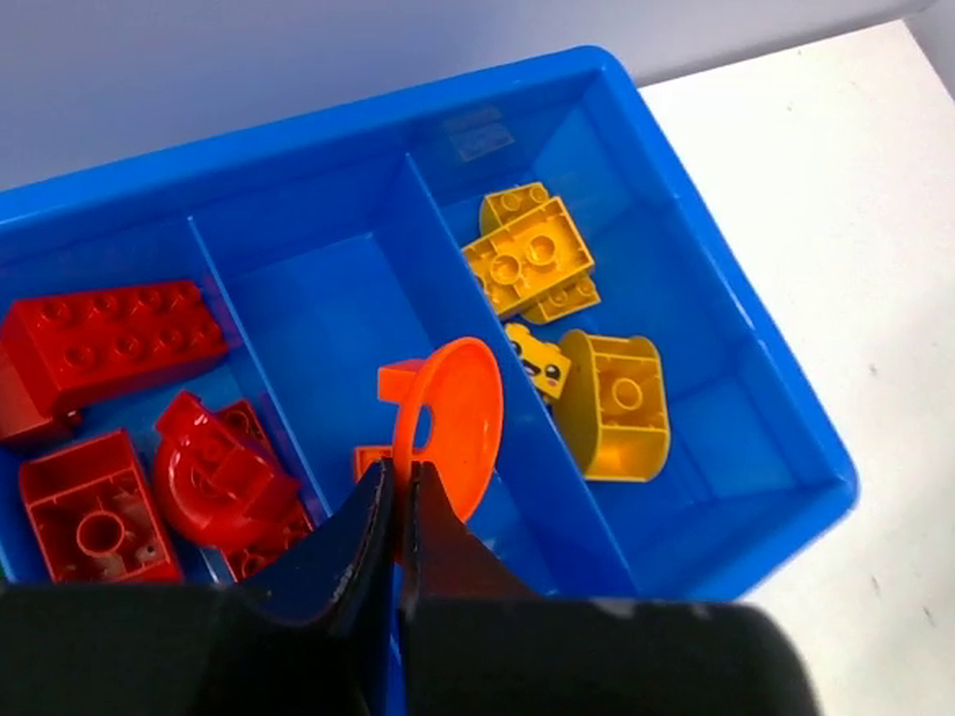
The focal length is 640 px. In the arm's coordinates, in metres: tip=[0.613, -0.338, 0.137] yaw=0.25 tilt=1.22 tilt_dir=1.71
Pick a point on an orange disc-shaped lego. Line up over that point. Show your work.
Orange disc-shaped lego: at (452, 417)
Where the gripper would land: (335, 527)
Offset right in the image ≈ 0.017 m
Offset up in the image ≈ 0.019 m
Image right, in the arm's axes = (cos(yaw), sin(yaw)) = (cos(0.25), sin(0.25)) = (0.969, 0.247)
Image up, in the arm's axes = (-sin(yaw), cos(yaw)) = (-0.247, 0.969)
Move = offset right * image right + offset up * image up = 0.017 * (0.969, 0.247) + 0.019 * (-0.247, 0.969) = (0.012, 0.023) m
New position = tip + move = (0.613, -0.338) + (0.012, 0.023) = (0.625, -0.315) m
Distance to move = sqrt(0.012^2 + 0.023^2) = 0.026 m
Lined up already (within 0.02 m)? 0.026 >= 0.02, so no
